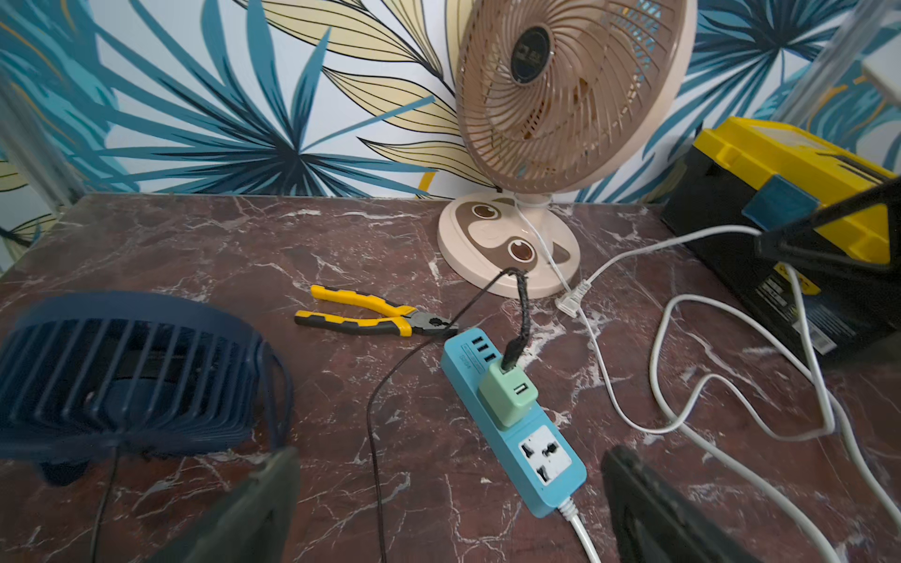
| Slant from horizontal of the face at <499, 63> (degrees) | 89 |
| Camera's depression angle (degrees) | 45 |
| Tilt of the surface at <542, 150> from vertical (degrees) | 27 |
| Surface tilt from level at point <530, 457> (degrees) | 1 |
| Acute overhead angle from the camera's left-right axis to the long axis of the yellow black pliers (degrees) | 6 |
